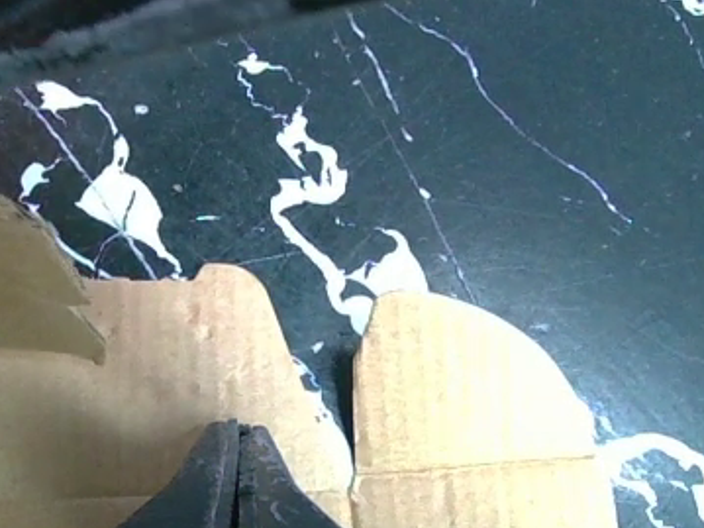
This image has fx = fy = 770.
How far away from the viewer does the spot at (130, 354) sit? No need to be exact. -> Somewhere near 6in.
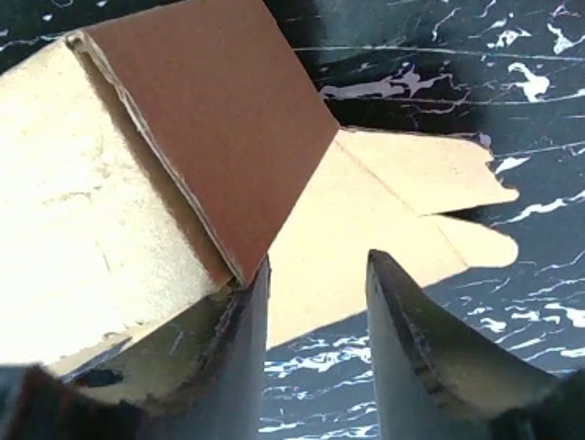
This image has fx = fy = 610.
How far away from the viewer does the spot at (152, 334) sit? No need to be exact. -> Somewhere near 4in.
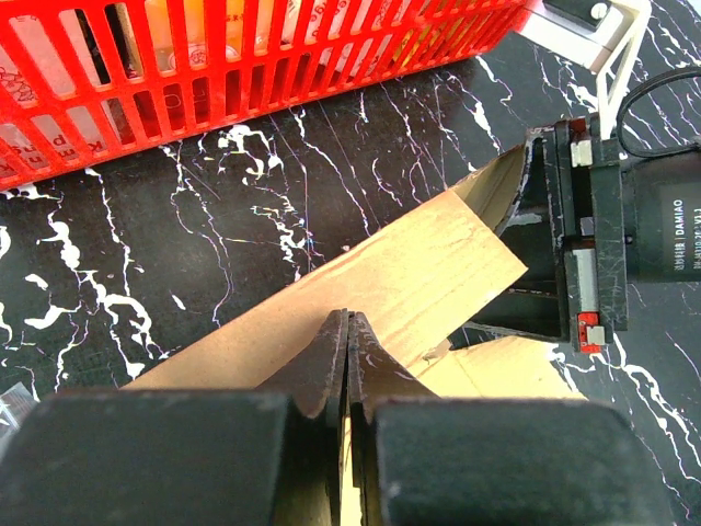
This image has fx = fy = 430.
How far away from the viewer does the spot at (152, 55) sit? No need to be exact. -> Somewhere near 7in.
